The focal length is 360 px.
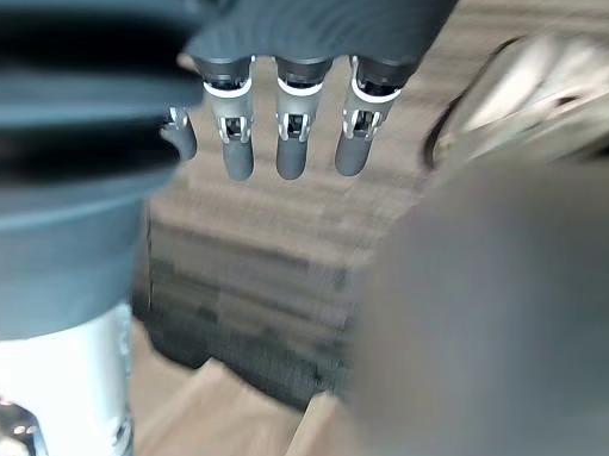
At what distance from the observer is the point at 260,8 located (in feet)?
0.21

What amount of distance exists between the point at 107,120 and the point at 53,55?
0.01m

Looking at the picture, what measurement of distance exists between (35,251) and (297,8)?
0.197 feet

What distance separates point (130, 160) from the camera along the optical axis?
5.9cm

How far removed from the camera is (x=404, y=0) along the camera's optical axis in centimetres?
6.9

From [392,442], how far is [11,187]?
0.432 feet

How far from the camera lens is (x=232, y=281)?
84.2 cm

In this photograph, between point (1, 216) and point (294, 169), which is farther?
point (294, 169)

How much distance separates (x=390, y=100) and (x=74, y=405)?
0.13m

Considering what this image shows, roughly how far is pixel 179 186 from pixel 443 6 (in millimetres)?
844

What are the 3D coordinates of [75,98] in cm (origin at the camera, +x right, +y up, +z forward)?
(-3.2, 1.8, 4.9)

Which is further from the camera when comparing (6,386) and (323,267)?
(323,267)

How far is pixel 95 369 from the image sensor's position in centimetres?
7.3

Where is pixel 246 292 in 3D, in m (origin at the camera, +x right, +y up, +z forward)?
(-0.139, -0.153, 0.836)

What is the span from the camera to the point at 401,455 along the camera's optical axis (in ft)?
0.39

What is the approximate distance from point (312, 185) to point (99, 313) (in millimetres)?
686

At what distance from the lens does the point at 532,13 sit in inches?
22.18

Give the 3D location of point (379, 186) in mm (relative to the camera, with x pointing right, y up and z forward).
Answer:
(138, 76, 700)

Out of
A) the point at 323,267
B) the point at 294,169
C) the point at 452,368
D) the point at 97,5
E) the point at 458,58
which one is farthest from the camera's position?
the point at 323,267

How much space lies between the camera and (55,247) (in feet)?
0.18

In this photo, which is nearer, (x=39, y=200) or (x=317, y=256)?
(x=39, y=200)

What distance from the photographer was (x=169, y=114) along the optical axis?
0.210 feet

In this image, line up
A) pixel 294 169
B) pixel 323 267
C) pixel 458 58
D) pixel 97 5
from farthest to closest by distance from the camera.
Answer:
1. pixel 323 267
2. pixel 458 58
3. pixel 294 169
4. pixel 97 5
